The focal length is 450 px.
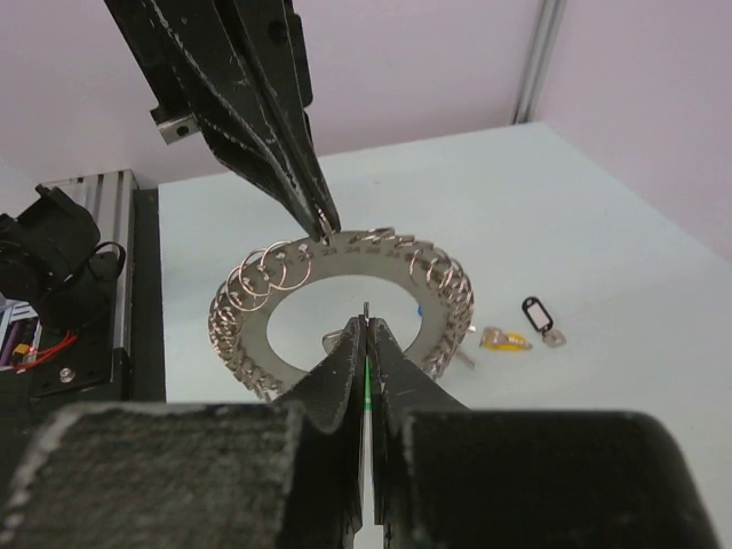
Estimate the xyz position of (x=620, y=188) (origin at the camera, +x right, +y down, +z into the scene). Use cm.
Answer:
(39.4, -14.1, 70.1)

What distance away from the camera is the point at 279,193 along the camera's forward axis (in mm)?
202

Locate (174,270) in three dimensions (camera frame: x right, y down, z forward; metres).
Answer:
(-0.247, -0.008, 0.560)

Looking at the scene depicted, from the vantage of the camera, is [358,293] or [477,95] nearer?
[358,293]

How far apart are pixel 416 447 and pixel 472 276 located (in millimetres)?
538

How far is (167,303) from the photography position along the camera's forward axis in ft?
1.713

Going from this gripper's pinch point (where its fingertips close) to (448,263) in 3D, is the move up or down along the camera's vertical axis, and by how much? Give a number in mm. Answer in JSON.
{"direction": "up", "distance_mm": 24}

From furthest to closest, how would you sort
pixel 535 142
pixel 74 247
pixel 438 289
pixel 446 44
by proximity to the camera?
1. pixel 535 142
2. pixel 446 44
3. pixel 74 247
4. pixel 438 289

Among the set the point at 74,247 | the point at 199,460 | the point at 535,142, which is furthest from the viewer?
the point at 535,142

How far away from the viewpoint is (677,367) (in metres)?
0.468

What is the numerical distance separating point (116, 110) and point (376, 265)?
62.1 cm

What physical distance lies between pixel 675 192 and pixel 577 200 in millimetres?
129

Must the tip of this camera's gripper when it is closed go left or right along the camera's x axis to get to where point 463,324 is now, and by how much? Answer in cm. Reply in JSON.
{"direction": "right", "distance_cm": 5.2}

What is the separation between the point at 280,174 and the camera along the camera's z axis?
0.184 metres

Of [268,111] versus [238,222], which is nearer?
[268,111]

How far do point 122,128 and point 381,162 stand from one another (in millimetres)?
402

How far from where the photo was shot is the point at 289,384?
0.823ft

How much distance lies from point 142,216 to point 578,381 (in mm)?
608

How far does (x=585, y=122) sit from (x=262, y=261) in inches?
28.88

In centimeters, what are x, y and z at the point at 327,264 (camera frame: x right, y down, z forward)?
(-2.0, -0.6, 21.2)

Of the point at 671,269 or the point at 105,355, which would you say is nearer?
the point at 105,355

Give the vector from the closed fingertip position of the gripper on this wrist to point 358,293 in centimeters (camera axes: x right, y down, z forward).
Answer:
(-1.4, 0.2, 38.4)

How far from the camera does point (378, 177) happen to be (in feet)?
2.330

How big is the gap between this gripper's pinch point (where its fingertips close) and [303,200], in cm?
6.7

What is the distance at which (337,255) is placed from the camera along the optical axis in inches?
8.28

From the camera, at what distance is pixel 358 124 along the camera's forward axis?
0.795 m

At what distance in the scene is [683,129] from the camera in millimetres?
596
